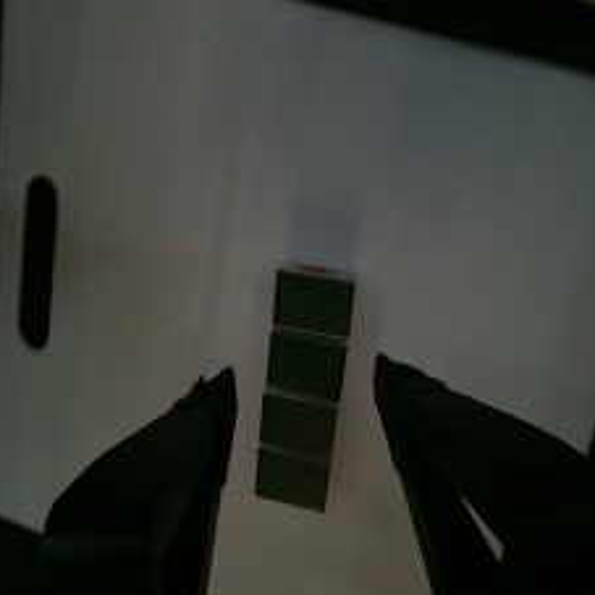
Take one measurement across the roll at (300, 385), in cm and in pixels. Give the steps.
True size ≈ 3.4 cm
Opposite edges: (269, 382), (340, 390)
Size in the image = √((340 - 269)² + (390 - 382)²) = 71 px
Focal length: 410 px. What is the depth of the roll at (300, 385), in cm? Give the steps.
Distance from the camera = focal length × true size / size in the image = 410 × 3.4 / 71 = 19.6 cm
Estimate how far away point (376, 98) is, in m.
0.20
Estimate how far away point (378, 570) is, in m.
0.23
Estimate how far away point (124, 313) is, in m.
0.23
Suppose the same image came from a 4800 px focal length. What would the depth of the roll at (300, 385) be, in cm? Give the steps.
Distance from the camera = focal length × true size / size in the image = 4800 × 3.4 / 71 = 229.9 cm
